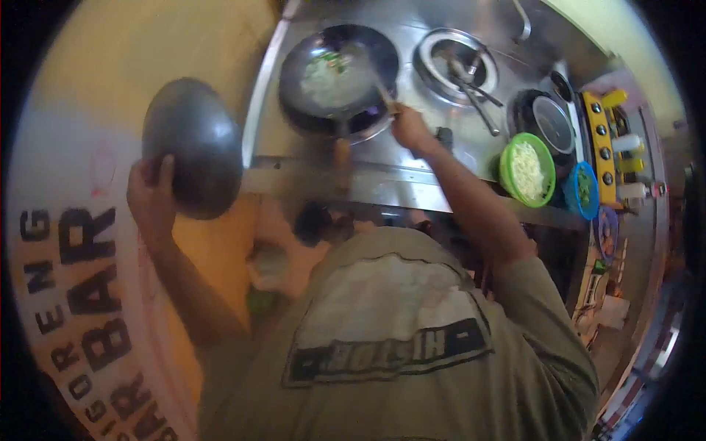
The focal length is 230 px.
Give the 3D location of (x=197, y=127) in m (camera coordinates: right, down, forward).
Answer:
(-0.211, -0.124, 0.236)

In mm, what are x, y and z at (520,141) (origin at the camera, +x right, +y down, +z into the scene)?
(546, -257, 567)

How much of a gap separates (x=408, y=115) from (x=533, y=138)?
0.538 meters

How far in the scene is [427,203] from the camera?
83.8cm

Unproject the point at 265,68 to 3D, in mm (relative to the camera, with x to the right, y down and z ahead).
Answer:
(-315, -536, 636)

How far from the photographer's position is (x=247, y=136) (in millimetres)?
654

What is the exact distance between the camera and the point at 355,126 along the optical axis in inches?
25.35

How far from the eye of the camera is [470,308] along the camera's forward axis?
0.653 feet

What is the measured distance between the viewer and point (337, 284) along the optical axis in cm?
27.6

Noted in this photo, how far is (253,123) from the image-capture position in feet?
2.133

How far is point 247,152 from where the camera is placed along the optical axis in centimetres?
66.1

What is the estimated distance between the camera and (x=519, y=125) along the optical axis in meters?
0.605

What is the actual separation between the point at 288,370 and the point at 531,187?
2.567 feet

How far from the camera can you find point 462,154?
679mm
